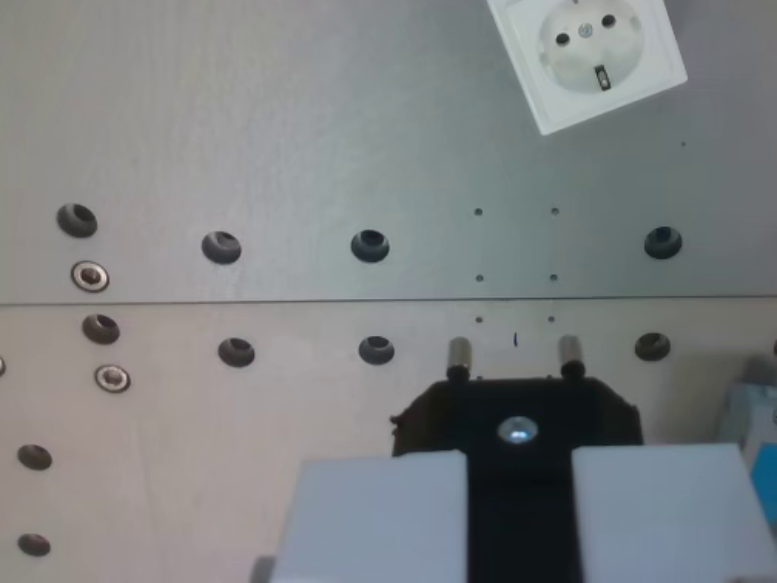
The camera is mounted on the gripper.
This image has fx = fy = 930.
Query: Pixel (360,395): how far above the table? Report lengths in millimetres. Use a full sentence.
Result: Pixel (360,395) is 0 mm above the table.
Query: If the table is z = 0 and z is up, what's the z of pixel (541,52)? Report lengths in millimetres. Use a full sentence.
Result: Measured up from the table, pixel (541,52) is at 48 mm.
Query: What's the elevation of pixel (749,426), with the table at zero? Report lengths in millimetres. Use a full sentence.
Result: Relative to the table, the height of pixel (749,426) is 39 mm.
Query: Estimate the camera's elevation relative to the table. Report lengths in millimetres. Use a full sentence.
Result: The lens's height over the table is 393 mm.
